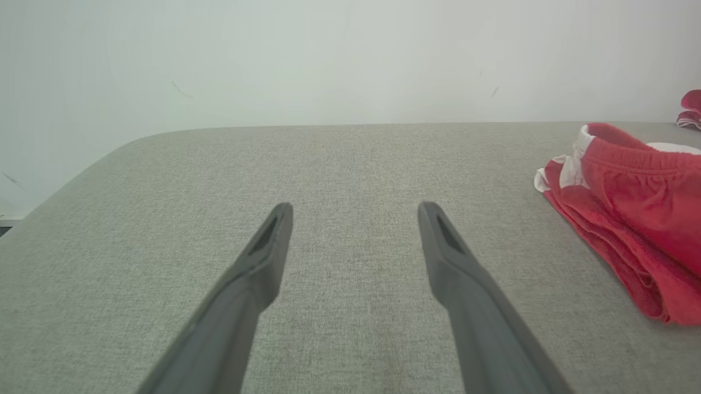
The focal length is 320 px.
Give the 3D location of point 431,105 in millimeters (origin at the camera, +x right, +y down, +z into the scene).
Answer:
(157, -179, 612)

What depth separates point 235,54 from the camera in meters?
0.554

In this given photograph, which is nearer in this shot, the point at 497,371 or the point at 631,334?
the point at 497,371

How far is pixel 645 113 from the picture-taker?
0.617 meters

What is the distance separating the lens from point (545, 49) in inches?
21.94

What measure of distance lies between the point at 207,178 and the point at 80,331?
174mm

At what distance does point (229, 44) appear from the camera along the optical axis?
0.545 metres

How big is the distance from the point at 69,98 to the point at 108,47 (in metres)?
0.140

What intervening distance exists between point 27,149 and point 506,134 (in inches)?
36.04

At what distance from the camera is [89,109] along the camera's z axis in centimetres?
59.3

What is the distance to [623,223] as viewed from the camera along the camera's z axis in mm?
214

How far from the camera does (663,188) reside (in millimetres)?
190

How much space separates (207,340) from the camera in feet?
0.200

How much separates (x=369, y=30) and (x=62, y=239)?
1.692ft

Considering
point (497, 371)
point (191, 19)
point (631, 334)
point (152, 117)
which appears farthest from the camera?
point (152, 117)

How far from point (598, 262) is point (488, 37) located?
18.76 inches

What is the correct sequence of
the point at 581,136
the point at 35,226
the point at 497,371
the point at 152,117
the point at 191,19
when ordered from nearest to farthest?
1. the point at 497,371
2. the point at 581,136
3. the point at 35,226
4. the point at 191,19
5. the point at 152,117

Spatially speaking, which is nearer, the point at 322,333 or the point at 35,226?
the point at 322,333

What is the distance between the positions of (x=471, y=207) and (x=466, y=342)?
0.674 feet

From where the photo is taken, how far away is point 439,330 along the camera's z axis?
0.181m

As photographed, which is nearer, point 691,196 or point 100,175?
point 691,196

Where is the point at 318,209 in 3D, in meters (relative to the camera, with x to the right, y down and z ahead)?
(-0.028, 0.011, 0.270)

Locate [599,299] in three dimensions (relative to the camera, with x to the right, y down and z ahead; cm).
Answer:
(15.9, 6.6, 19.2)
